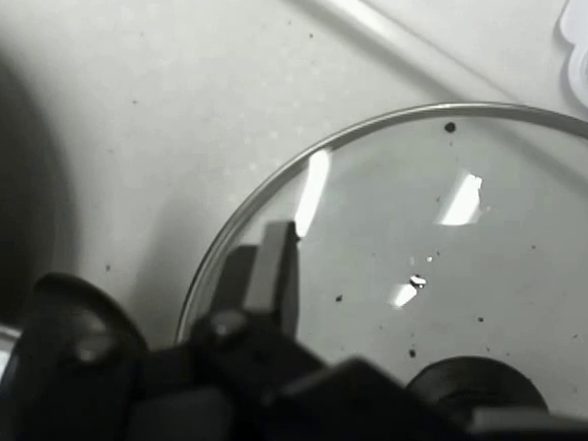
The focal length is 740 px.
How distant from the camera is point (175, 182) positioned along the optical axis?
1.124 ft

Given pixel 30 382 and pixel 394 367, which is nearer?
pixel 30 382

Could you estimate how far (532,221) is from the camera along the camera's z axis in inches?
12.80

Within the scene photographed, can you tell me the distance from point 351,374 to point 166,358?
0.112 ft

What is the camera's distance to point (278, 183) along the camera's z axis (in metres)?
0.336

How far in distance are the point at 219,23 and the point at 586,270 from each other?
19.8 cm

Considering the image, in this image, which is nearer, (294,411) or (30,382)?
(294,411)

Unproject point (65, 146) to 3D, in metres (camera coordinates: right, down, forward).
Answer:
(-0.103, -0.034, 0.346)

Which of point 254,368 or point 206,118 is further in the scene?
point 206,118

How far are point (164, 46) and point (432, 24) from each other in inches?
4.78

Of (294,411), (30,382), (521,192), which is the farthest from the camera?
(521,192)

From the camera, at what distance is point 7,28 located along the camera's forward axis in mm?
345

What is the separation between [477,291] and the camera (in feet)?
1.087

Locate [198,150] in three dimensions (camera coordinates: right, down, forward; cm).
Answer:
(-4.3, -3.2, 34.0)

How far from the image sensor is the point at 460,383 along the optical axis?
0.286 m

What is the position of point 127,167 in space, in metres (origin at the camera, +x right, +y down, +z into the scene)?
(-0.075, -0.025, 0.344)

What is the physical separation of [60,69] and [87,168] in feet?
0.152

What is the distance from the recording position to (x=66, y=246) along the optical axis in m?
0.350

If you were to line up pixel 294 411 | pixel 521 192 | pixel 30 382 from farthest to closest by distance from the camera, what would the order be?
pixel 521 192 → pixel 30 382 → pixel 294 411

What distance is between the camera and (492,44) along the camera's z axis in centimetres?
32.3

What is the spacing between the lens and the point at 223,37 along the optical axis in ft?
1.098

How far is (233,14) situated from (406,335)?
0.164 m

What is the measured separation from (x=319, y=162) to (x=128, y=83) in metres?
0.093
